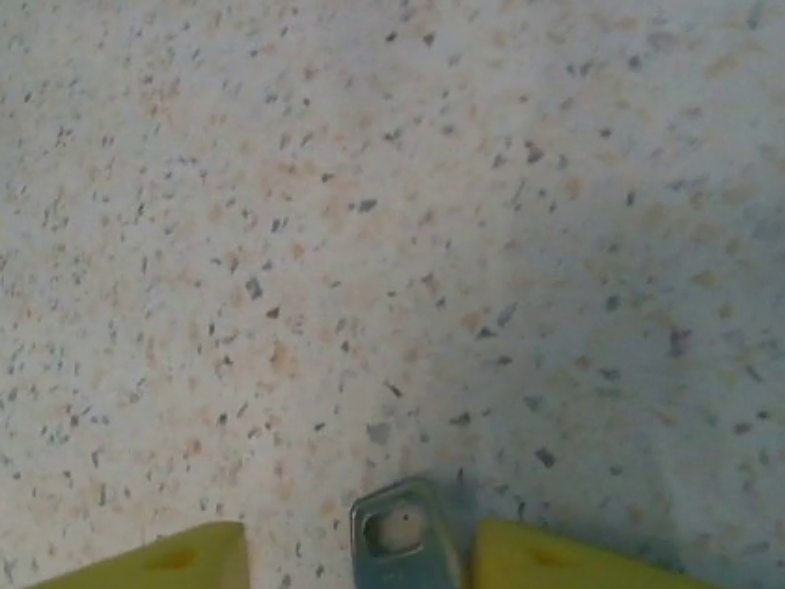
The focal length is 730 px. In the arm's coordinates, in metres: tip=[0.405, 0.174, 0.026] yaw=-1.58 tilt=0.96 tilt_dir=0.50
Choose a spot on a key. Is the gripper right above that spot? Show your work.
Key: pixel (409, 575)
Where the gripper would land: (407, 558)
Error right in the picture ~ 0.000 m
Error up in the picture ~ -0.002 m
Picture right, in the arm's axes = (cos(yaw), sin(yaw)) = (cos(-1.58), sin(-1.58)) = (-0.009, -1.000)
Picture up, in the arm's axes = (-sin(yaw), cos(yaw)) = (1.000, -0.009)
Move = error right * picture right + error up * picture up = 0.000 * (-0.009, -1.000) + (-0.002) * (1.000, -0.009) = (-0.002, 0.000) m
Goal = tip + move = (0.405, 0.174) + (-0.002, 0.000) = (0.403, 0.174) m
Length of the move = sqrt((-0.002)**2 + 0.000**2) = 0.002 m
Lined up (within 0.02 m)? 0.002 < 0.02, so yes
